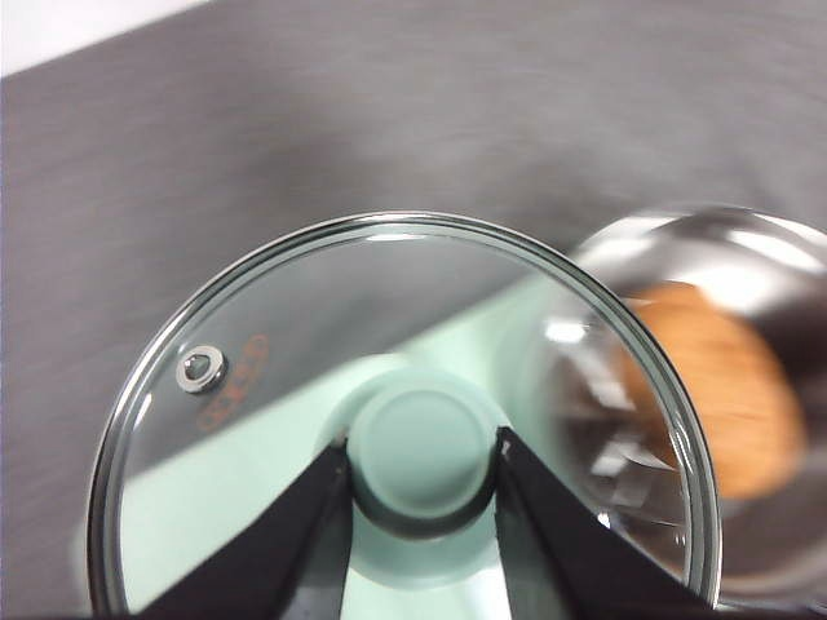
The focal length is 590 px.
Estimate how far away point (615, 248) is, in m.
0.245
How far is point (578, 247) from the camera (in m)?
0.398
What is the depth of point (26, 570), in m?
0.319
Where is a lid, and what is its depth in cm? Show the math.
Position in the image: (242, 407)
Edges: (113, 415), (693, 415)
Apparent size = 693 - 113 = 580 px
Physical size ≈ 15.3 cm
Depth = focal length · physical size / apparent size = 590 · 15.3 / 580 = 15.6 cm
